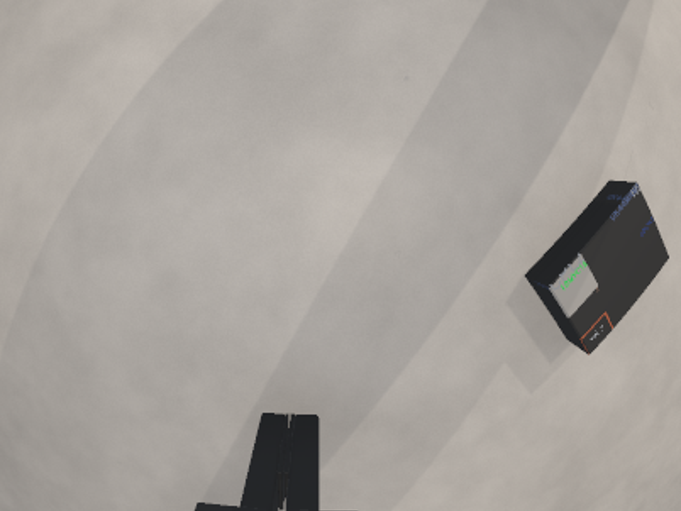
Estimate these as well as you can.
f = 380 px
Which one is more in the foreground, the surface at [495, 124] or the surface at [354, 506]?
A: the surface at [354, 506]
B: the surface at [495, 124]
B
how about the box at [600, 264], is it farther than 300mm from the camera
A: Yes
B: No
B
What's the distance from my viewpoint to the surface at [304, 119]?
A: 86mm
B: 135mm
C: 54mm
B
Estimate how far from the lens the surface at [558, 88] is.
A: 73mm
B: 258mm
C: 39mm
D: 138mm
D
